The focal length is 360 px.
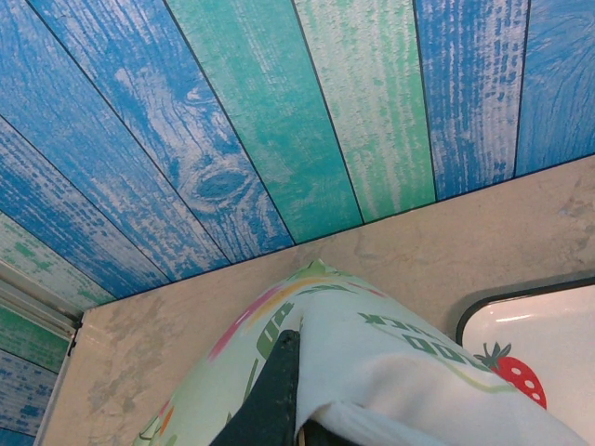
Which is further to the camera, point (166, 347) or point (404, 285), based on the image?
point (166, 347)

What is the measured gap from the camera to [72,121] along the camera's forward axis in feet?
1.123

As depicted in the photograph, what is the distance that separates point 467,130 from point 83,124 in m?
0.391

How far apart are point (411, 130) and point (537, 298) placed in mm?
200

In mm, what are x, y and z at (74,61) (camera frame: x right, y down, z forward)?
(-191, -138, 306)

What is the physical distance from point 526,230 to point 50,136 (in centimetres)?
48.7

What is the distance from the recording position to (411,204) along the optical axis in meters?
0.455

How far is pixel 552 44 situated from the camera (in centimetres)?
33.2

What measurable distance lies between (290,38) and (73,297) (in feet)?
1.547

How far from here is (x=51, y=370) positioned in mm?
511

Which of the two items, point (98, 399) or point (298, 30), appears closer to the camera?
point (298, 30)

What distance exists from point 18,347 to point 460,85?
24.43 inches

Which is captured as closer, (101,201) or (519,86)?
(519,86)

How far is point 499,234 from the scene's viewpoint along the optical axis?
0.380 meters

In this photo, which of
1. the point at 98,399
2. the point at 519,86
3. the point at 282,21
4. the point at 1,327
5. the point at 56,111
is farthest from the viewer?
the point at 1,327

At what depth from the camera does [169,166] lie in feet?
1.280

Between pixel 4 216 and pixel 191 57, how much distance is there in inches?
11.66

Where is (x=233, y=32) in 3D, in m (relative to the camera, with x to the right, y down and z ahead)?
(-0.055, -0.160, 0.304)

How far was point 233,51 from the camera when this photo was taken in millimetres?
314

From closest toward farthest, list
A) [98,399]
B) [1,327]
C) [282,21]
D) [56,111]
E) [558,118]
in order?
[282,21] → [56,111] → [558,118] → [98,399] → [1,327]

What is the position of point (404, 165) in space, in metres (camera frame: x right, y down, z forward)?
(0.121, -0.066, 0.415)

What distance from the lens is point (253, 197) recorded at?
1.411 feet

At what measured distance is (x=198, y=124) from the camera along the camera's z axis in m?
0.359
